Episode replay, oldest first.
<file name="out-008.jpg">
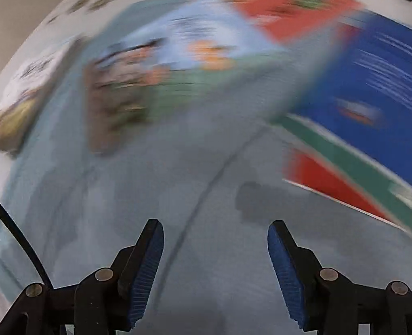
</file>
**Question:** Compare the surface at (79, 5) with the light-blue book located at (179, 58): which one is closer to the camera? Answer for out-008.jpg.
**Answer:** light-blue book located at (179, 58)

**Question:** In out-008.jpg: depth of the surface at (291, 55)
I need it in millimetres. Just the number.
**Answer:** 226

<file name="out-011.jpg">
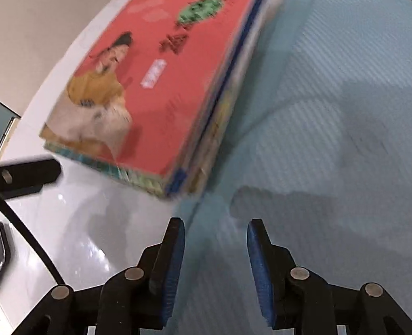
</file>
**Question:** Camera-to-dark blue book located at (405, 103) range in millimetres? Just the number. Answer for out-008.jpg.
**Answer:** 167

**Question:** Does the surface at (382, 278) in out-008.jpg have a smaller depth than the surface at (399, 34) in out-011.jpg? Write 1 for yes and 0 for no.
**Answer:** 1

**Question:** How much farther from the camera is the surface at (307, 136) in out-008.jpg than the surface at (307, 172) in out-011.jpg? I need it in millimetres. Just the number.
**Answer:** 27

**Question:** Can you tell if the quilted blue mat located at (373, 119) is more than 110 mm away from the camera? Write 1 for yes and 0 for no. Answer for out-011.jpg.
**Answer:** 1

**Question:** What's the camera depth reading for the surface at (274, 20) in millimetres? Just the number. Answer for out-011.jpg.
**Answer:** 224

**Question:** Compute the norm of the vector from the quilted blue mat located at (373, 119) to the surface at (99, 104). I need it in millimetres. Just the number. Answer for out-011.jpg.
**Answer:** 213

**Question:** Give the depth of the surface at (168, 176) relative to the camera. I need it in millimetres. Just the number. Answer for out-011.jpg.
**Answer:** 142

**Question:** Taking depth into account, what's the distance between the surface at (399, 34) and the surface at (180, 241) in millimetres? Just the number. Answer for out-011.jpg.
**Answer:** 257

